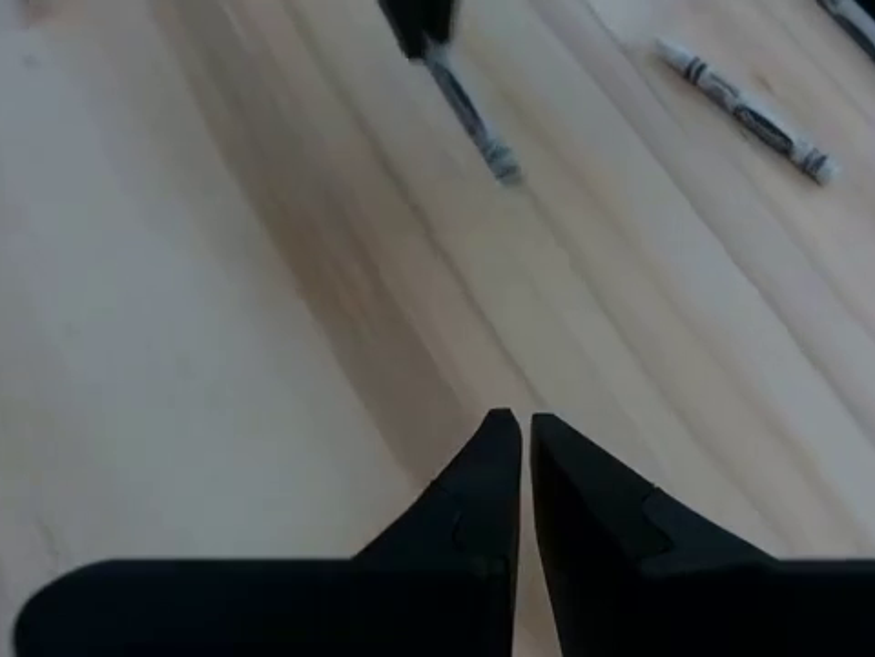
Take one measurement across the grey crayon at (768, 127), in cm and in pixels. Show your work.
True size ≈ 9.1 cm
Endpoints: (656, 42), (834, 178)
Size in the image = √((834 − 656)² + (178 − 42)²) = 224 px
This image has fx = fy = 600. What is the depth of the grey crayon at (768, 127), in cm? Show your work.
Depth = focal length × true size / size in the image = 600 × 9.1 / 224 = 24.4 cm
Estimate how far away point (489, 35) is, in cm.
24.5
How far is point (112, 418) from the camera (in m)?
0.182
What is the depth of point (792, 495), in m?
0.192
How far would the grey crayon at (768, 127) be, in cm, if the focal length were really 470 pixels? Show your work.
Depth = focal length × true size / size in the image = 470 × 9.1 / 224 = 19.1 cm
